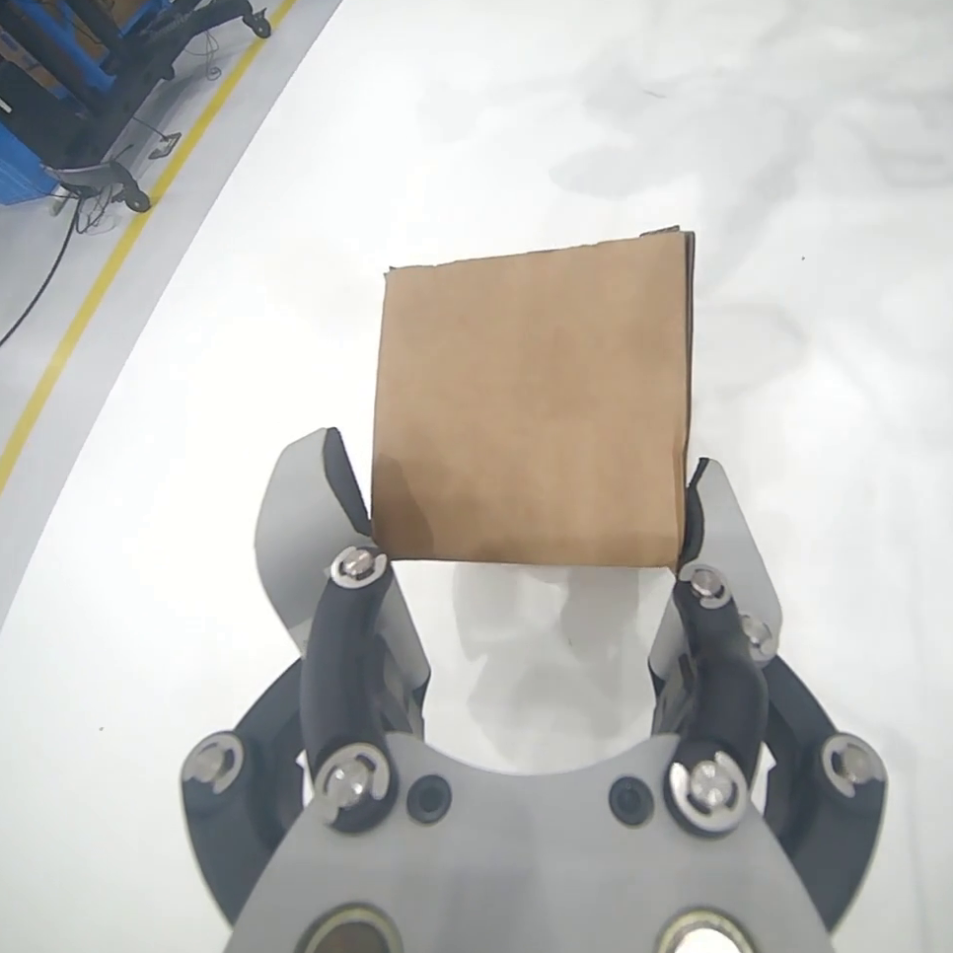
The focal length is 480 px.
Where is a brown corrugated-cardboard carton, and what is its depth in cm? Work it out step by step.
Pixel: (536, 381)
Endpoints: (527, 564), (535, 252)
Span in pixels = sqrt((535 - 527)^2 + (564 - 252)^2) = 312 px
Actual span: about 7.8 cm
Distance from the camera = focal length * actual span / span in pixels = 480 * 7.8 / 312 = 12.0 cm
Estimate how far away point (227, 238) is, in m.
0.305
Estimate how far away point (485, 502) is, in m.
0.109
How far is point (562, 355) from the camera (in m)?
0.113
